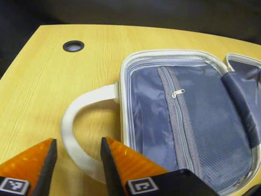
I'd like the distance from the camera to the tabletop at x=43, y=77.
0.252 m
I'd like the distance from the camera to point x=130, y=83.
0.222 m
I'd like the distance from the camera to the suitcase at x=188, y=121.
0.202 m
I'd like the distance from the camera to point x=207, y=25.
0.467 m
